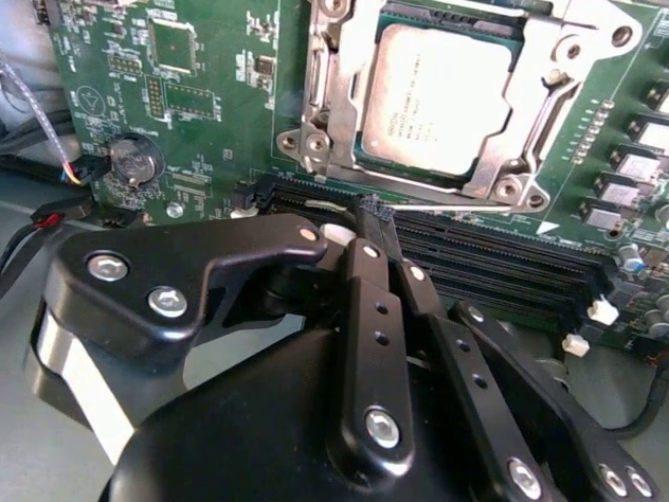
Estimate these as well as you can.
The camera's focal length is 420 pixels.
I'd like the distance from the camera to the green motherboard at column 209, row 101. 15.7 cm
How far is the cpu cover at column 327, row 111 to the green motherboard at column 209, row 101? 4.7 cm
At what distance from the camera does the cpu cover at column 327, row 111 appear? 14.5 cm
point column 638, row 86 further than 27 cm from cam No
What depth does the camera see point column 53, row 347 at? 7.5 cm
Under 20 cm from the camera, point column 332, row 302? Yes
Distance from camera: which is greater, point column 119, row 171 or point column 466, row 163? Point column 119, row 171
distance from camera to point column 165, row 293? 7.4 cm
